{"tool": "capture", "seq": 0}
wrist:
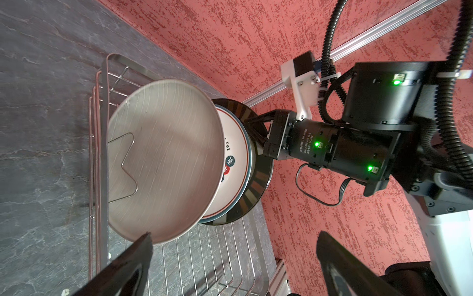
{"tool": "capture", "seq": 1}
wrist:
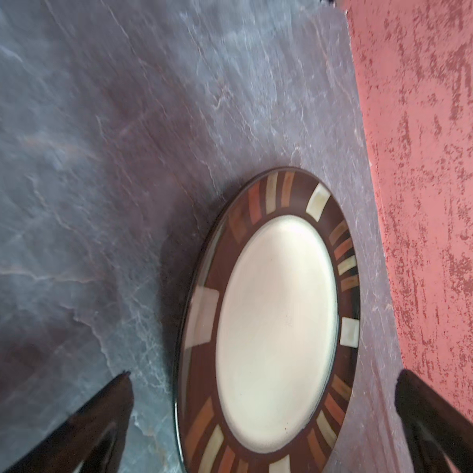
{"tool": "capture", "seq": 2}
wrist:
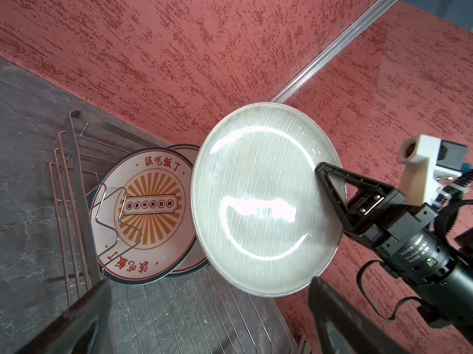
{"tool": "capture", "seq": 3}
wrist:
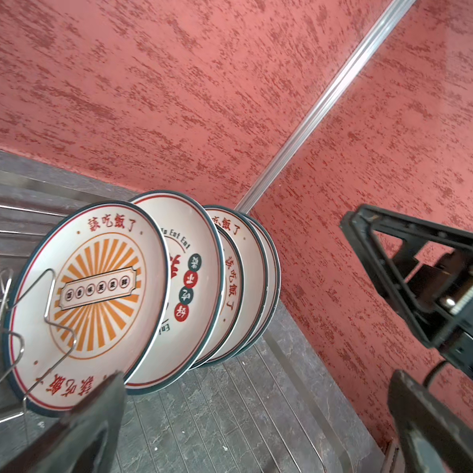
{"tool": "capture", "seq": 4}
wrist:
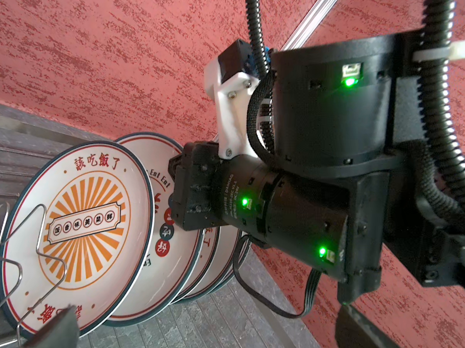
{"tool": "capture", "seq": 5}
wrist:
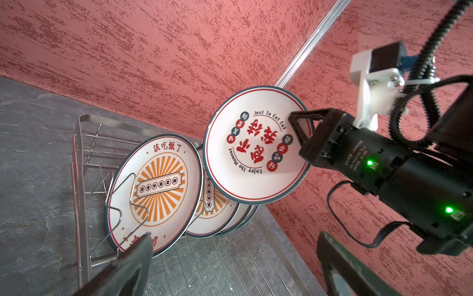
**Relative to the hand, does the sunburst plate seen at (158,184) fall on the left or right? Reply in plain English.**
For alignment with the sunburst plate seen at (158,184), the direction of travel is left.

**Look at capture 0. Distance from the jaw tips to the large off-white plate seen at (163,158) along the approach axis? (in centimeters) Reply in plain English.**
The remaining forward travel before the fingers are even with the large off-white plate seen at (163,158) is 13.6 cm.

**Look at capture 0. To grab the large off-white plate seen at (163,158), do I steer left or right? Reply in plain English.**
Horizontally, the large off-white plate seen at (163,158) is offset from the gripper to the left.

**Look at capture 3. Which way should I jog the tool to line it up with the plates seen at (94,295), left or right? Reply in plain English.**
To grasp the plates seen at (94,295), the jaws have to slide left.

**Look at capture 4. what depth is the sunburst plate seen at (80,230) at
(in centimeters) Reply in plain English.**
From the lens, the sunburst plate seen at (80,230) is about 26.2 cm away.

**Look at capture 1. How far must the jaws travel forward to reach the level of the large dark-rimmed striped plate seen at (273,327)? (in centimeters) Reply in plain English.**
The large dark-rimmed striped plate seen at (273,327) lies ahead of the gripper tips, along the gripper axis, by 8.3 cm.

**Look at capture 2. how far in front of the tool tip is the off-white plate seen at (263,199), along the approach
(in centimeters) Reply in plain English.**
The along-axis distance from the fingertips to the off-white plate seen at (263,199) works out to 14.4 cm.

